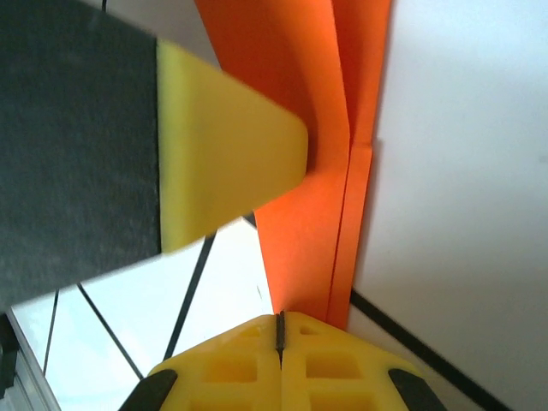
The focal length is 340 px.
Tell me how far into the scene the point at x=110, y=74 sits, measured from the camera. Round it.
around 5 centimeters
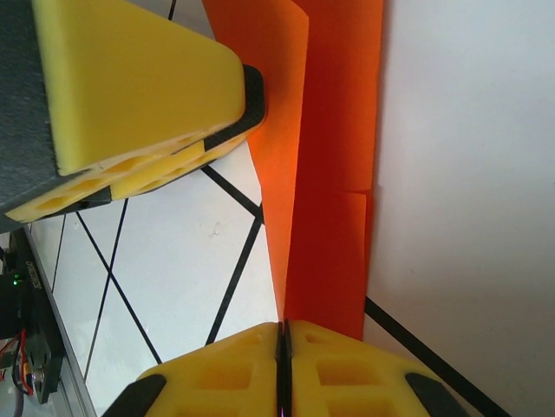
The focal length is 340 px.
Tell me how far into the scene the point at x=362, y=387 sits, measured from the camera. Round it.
around 6 centimeters
